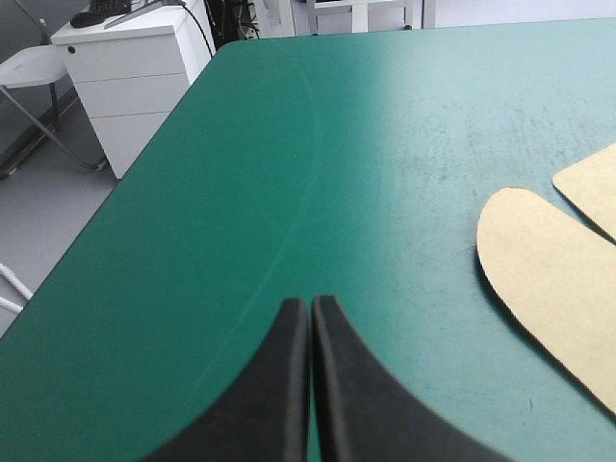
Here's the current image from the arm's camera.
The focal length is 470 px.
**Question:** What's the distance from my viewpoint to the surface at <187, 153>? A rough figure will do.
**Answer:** 51 cm.

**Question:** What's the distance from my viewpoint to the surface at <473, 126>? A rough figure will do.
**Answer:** 49 cm.

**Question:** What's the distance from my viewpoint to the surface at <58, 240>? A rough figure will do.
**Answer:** 182 cm.

